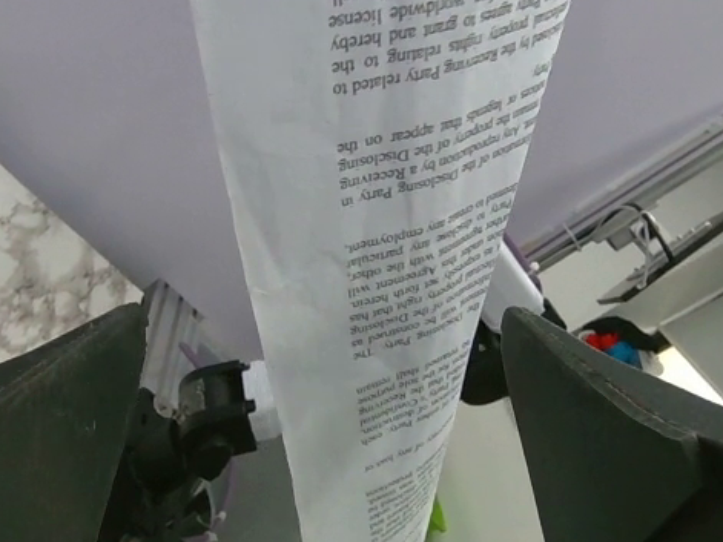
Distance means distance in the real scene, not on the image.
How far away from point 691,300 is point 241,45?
347.0 cm

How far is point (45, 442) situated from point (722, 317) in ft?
11.113

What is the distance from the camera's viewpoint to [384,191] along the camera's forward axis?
0.427ft

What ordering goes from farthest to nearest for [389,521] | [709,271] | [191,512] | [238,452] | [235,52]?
[709,271] → [191,512] → [238,452] → [389,521] → [235,52]

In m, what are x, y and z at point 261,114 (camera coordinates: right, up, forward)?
(-0.020, 0.031, 0.116)

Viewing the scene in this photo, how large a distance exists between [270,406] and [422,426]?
1.308 ft

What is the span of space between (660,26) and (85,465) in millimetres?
816

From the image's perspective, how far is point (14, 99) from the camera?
67.9 centimetres

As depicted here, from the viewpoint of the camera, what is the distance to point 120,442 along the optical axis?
0.134 meters

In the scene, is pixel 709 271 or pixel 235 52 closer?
pixel 235 52

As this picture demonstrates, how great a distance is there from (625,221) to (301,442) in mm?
777

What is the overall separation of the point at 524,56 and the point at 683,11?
2.428 feet

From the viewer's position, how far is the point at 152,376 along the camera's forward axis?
72.4 centimetres

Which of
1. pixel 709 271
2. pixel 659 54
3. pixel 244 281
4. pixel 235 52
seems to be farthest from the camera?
pixel 709 271

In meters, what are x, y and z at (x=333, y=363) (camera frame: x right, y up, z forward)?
(-0.007, -0.023, 0.153)

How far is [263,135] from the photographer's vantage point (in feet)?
0.389

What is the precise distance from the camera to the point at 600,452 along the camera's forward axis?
3.66 inches

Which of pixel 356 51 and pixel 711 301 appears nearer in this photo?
pixel 356 51

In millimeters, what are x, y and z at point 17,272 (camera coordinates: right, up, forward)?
(-361, -2, 621)

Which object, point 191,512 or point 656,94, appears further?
point 656,94

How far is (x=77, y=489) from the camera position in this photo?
4.43 inches

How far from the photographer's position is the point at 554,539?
11.5 cm

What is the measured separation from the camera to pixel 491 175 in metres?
0.144
